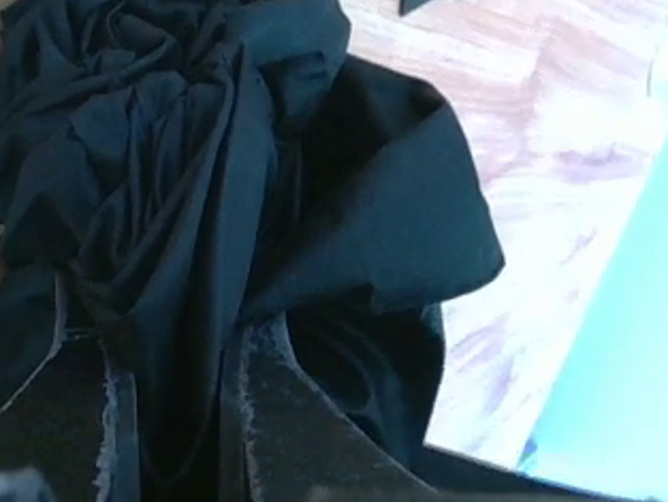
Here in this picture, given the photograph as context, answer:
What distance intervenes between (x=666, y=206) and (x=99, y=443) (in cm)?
70.9

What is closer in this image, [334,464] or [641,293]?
[334,464]

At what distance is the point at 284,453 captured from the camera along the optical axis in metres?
0.08

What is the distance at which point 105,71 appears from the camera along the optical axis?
12.3 cm

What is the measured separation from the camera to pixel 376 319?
14.1cm

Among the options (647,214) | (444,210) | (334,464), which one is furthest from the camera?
(647,214)

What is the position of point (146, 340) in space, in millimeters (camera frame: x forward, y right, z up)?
(109, -23, -11)

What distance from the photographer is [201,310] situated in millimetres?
113

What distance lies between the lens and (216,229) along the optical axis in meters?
0.12

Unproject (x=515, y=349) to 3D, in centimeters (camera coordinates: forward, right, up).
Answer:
(56.2, 10.2, -5.6)

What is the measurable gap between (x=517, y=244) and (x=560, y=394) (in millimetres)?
365

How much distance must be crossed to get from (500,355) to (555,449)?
0.30 m

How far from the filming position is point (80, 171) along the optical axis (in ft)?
0.38

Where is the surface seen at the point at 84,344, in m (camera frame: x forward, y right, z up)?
(0.111, -0.031, -0.012)

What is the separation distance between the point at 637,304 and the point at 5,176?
69.1 cm

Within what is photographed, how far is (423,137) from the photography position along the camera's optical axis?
0.461 ft

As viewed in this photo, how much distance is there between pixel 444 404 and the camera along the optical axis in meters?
0.48

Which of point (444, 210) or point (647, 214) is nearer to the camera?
point (444, 210)

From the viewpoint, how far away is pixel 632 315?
0.76 metres

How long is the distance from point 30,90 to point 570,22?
0.962ft

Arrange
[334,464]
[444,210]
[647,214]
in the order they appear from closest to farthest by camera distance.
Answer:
[334,464]
[444,210]
[647,214]
